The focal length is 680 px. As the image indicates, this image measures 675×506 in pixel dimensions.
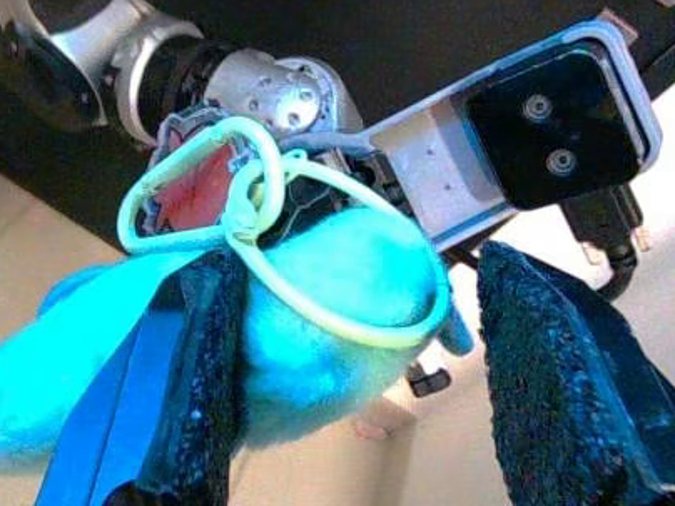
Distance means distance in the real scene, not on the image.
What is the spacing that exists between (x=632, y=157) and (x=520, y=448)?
0.377 ft

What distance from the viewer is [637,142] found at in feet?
0.59

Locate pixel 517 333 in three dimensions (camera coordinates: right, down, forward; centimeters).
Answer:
(2.5, 1.1, 9.8)

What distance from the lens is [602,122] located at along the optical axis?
7.08 inches

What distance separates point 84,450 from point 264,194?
2.31 inches

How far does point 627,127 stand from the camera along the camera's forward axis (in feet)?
0.59

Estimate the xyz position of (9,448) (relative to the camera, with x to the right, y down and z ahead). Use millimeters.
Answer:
(-50, 29, 103)

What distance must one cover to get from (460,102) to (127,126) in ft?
0.61

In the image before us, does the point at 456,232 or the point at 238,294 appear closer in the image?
the point at 238,294

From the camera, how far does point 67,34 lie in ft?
0.99

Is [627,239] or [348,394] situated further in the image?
[627,239]

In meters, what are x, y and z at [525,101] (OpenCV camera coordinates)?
(0.051, -0.041, 0.183)

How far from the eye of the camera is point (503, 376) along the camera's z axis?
10.2 centimetres

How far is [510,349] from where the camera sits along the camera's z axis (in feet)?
0.33

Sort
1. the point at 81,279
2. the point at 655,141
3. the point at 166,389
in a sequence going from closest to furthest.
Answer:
the point at 166,389
the point at 81,279
the point at 655,141

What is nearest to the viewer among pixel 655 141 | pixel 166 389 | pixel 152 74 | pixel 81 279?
pixel 166 389

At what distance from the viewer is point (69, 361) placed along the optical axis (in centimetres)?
10.5

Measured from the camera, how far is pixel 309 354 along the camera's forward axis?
0.334 ft

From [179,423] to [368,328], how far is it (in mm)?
35

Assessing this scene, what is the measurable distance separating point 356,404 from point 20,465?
0.05m

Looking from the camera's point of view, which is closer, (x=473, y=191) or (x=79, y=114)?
(x=473, y=191)

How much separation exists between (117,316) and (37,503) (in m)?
0.04

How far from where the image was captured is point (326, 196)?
0.488 ft
